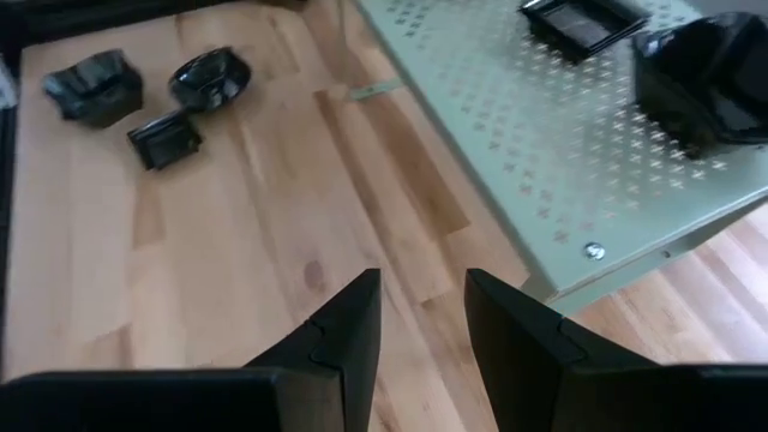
Q1. Lateral shift needed to align the end effector with the wavy-edged black dish at 700,59, in millimetres? Digits only. Positive means right.
A1. 180

Q2. How should the TCP move vertically in its camera image, up or down, to point straight at the wavy-edged black dish at 700,59?
A2. up

Q3. Advance the TCP 80mm along its approach direction: would it remain short of the wavy-edged black dish at 700,59?
A3. Yes.

